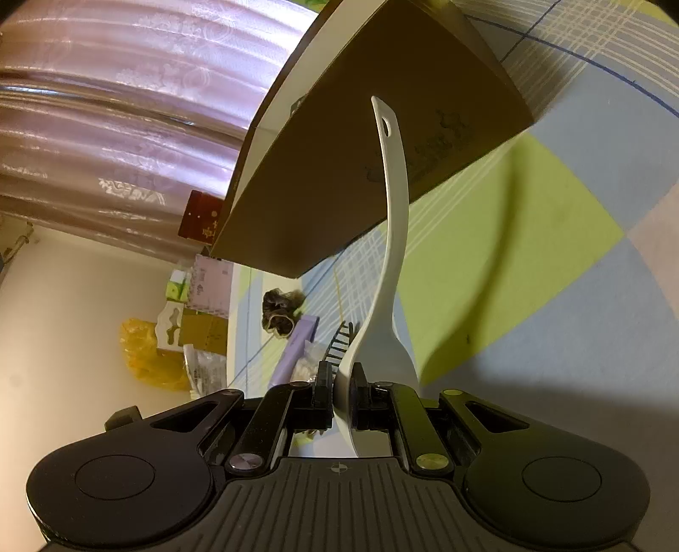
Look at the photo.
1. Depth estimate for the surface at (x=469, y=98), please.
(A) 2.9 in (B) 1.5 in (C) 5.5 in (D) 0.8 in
C
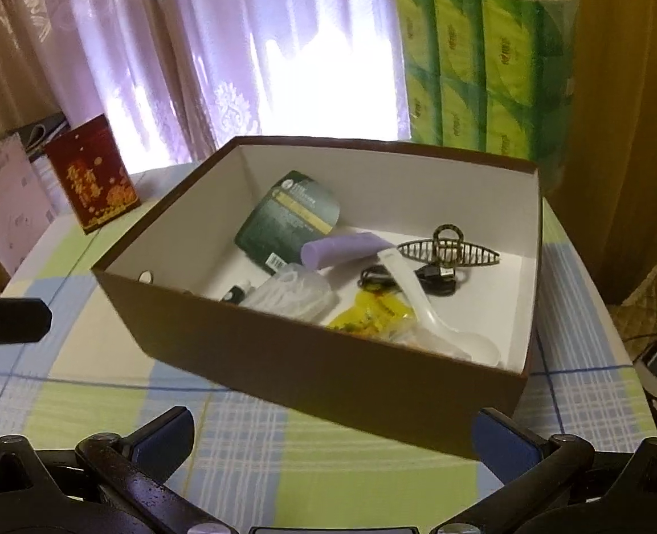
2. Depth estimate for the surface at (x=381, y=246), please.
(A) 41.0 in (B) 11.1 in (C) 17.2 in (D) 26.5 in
C
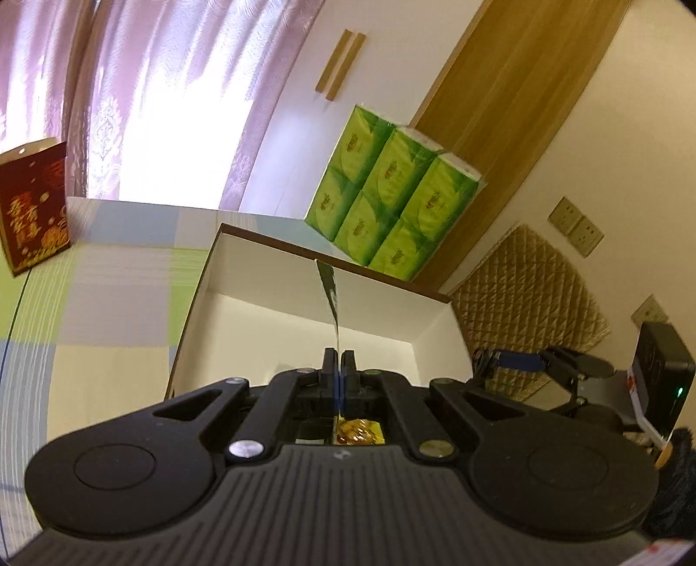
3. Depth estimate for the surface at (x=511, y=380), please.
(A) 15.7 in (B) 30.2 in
B
